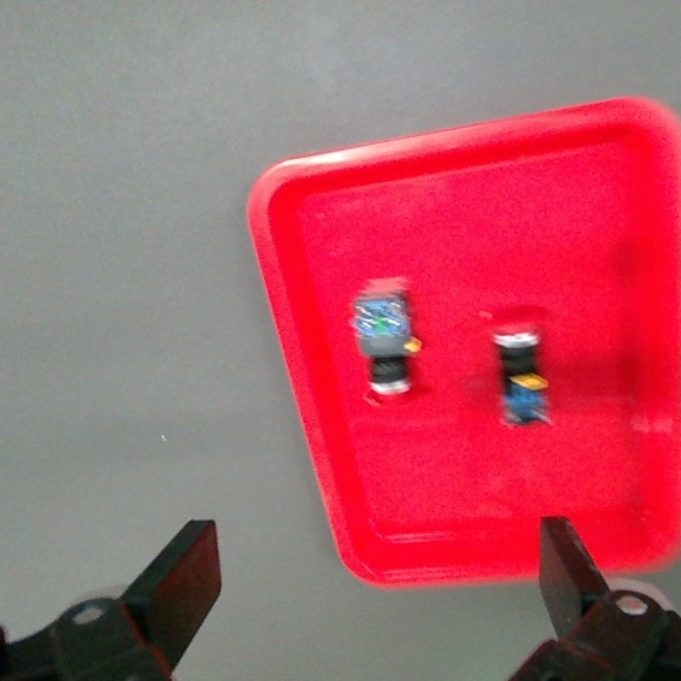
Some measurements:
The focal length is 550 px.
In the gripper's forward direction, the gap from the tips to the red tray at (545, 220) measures 8.1 in.
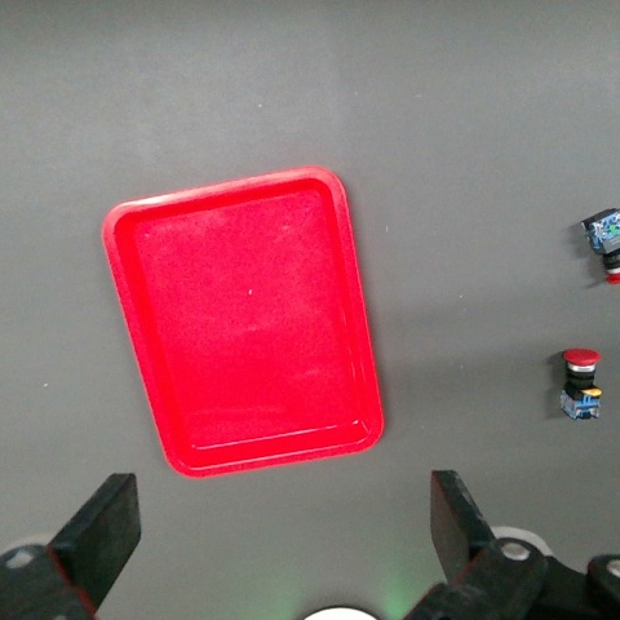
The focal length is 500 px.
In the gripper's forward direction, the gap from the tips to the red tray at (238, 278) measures 16.6 in.
